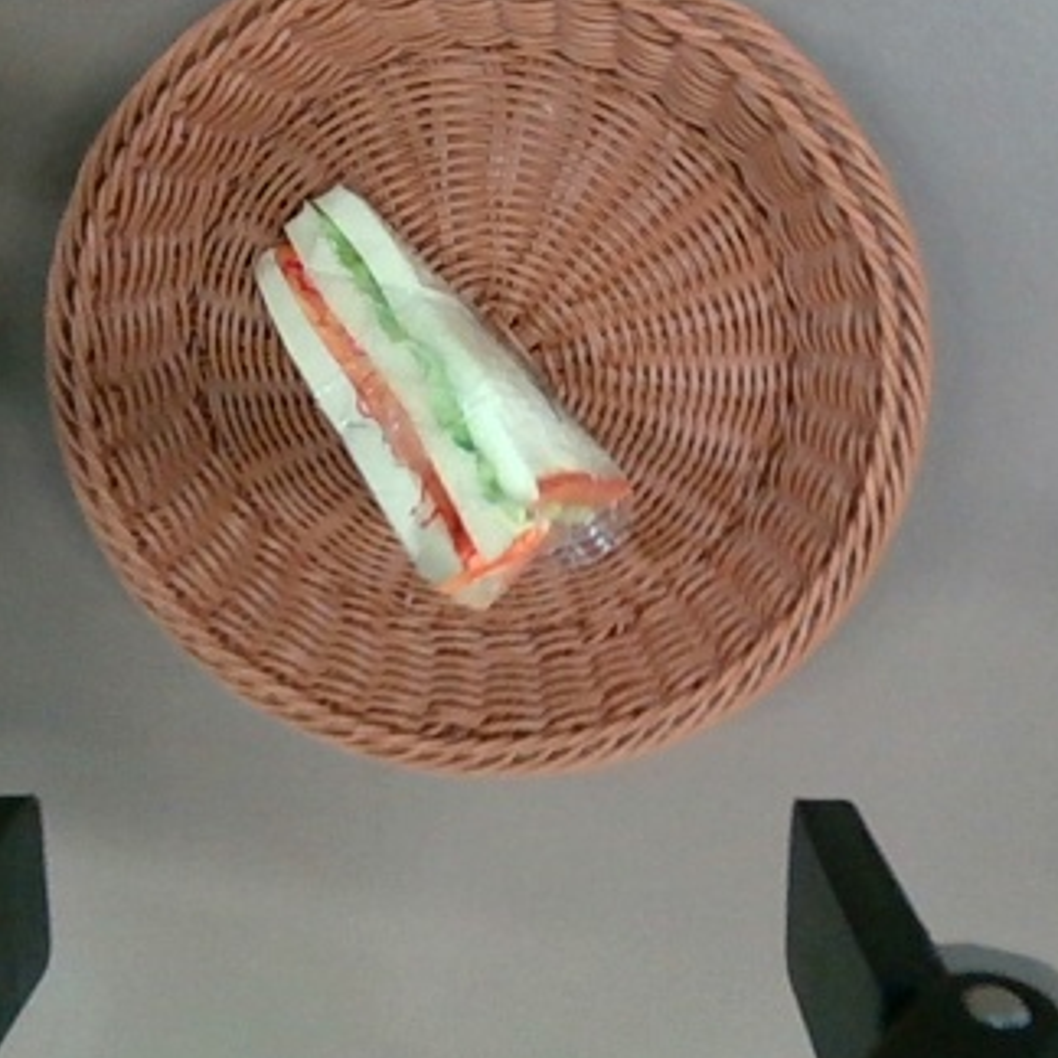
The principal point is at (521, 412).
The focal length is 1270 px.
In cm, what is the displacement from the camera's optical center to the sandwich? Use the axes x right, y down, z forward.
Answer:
(-1.1, 1.6, 36.3)
